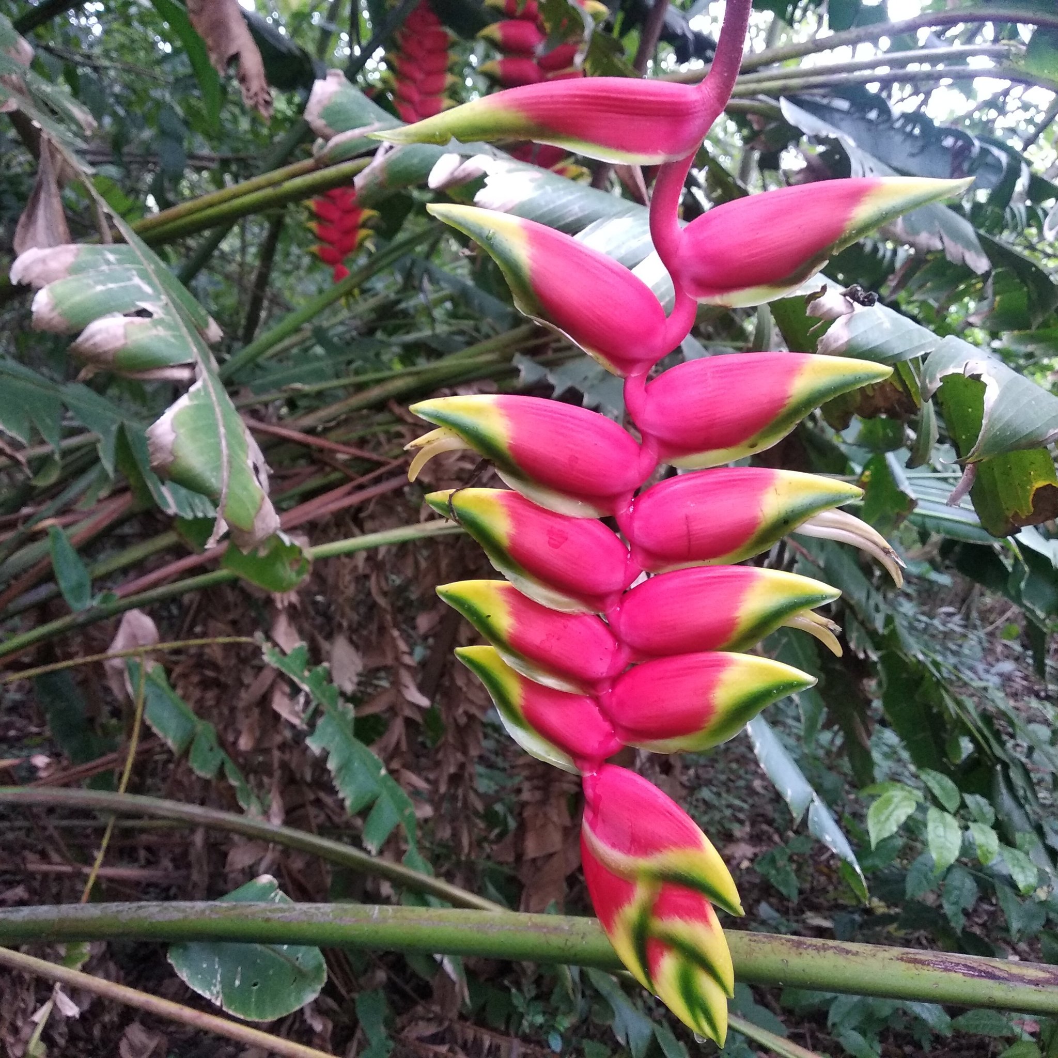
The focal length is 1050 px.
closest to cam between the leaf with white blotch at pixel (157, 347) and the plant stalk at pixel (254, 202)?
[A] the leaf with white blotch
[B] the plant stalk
A
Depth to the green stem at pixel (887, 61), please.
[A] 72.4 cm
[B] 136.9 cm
B
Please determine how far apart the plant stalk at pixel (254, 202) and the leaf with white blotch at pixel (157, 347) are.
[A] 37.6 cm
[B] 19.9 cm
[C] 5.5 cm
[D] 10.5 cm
A
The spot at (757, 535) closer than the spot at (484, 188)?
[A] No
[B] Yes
B
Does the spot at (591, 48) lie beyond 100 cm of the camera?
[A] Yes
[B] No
A
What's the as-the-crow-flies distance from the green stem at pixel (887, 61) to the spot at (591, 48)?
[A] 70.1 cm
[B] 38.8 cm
B
